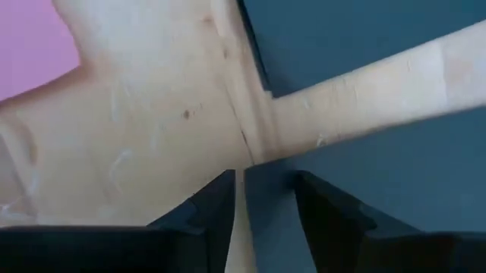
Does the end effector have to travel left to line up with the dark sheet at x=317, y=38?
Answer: no
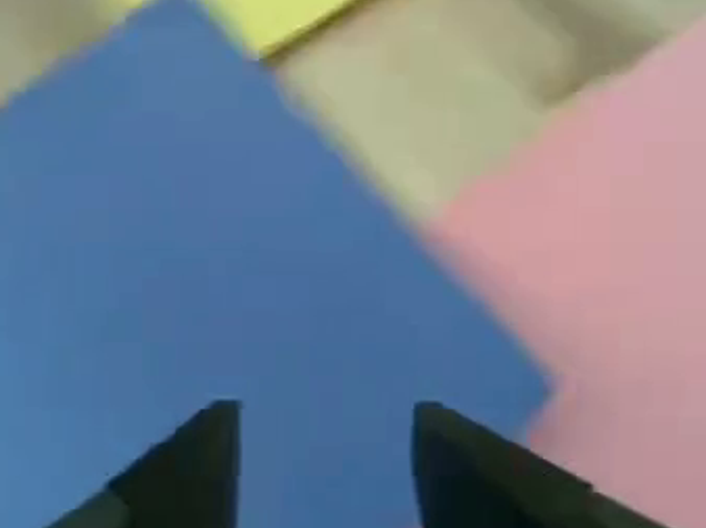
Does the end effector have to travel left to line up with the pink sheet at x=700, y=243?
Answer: no
